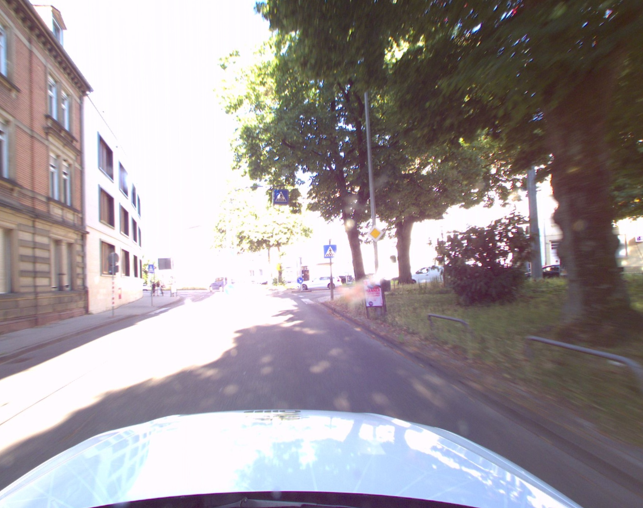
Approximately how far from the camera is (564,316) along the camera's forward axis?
6.26 meters

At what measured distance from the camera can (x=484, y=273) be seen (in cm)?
1076

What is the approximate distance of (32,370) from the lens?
19.1 feet

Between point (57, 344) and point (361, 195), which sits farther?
point (361, 195)

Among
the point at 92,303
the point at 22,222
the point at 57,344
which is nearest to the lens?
the point at 57,344

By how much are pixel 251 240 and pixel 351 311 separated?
3757cm

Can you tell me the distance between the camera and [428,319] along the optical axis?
8.43m

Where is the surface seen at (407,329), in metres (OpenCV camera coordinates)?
(1.97, 1.78, 8.83)

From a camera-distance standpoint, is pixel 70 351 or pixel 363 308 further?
pixel 363 308

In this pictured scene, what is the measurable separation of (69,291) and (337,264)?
158 ft

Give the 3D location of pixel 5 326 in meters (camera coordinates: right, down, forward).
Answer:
(-10.14, 2.28, 9.90)

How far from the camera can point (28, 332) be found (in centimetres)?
1020

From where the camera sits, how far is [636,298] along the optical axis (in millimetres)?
8906

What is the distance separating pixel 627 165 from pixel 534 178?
2129 mm

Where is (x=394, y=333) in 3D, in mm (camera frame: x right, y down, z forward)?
(1630, 1859, 8599)

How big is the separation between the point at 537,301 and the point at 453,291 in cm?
221

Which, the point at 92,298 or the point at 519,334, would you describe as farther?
the point at 92,298

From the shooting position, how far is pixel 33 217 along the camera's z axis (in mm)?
11931

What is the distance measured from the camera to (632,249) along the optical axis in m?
40.7

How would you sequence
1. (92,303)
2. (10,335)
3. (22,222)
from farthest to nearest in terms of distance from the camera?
(92,303), (22,222), (10,335)

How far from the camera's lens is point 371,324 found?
10.2 metres

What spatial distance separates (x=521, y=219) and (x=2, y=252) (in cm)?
1621

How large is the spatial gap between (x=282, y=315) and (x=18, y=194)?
10449 mm
